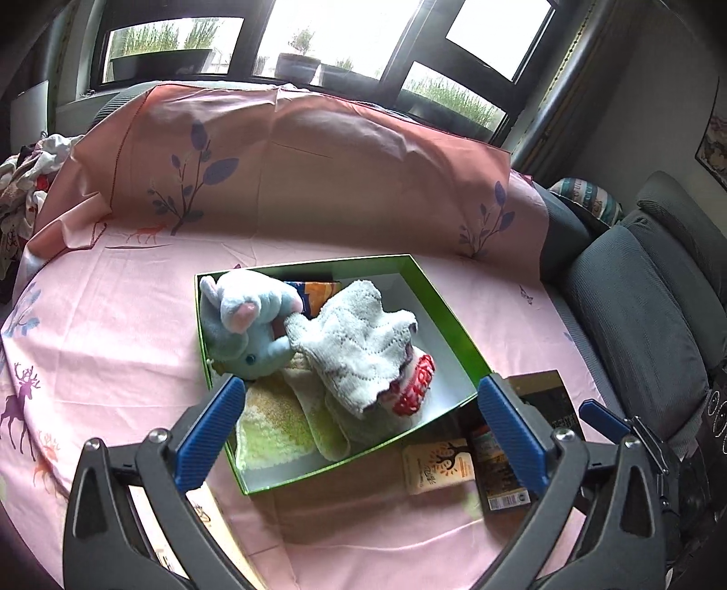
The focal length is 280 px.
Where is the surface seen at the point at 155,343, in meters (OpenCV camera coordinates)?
(-0.227, 0.051, 0.238)

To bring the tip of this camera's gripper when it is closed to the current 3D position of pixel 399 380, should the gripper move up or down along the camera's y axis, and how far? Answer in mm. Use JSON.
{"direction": "down", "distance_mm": 33}

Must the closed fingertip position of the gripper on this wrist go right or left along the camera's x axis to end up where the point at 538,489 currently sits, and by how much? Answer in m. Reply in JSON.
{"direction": "right", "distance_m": 0.050}

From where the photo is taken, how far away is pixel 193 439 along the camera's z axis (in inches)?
2.57

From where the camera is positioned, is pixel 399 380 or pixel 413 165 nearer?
pixel 399 380

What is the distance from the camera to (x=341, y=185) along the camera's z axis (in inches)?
17.84

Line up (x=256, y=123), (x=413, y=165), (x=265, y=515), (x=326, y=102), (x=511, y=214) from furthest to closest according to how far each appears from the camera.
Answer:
(x=511, y=214)
(x=413, y=165)
(x=326, y=102)
(x=256, y=123)
(x=265, y=515)

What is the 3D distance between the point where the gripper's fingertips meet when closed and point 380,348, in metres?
0.106

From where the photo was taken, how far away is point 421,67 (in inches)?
33.94

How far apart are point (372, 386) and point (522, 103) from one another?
1536 millimetres

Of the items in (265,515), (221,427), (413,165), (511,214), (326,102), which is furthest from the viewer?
(511,214)

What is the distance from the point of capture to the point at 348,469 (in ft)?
0.767

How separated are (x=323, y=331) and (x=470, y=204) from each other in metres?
0.472

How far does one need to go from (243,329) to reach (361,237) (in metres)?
0.347

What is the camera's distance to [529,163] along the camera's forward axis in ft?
3.318

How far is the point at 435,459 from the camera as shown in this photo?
0.794ft

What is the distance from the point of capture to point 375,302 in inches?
10.86

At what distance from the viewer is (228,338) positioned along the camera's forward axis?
20.5cm

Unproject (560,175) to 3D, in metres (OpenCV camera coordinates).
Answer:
(0.988, -0.615, 1.049)

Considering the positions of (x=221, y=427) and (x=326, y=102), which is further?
(x=326, y=102)

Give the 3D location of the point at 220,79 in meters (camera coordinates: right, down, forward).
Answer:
(-0.529, -0.800, 0.684)

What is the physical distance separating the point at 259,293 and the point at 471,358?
24.0cm

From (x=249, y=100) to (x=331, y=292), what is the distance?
362 mm

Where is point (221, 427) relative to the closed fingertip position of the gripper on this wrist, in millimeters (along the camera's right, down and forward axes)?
(-52, 13, -47)

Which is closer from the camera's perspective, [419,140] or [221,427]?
[221,427]

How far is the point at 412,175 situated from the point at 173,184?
430 millimetres

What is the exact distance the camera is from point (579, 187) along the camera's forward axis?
2.636ft
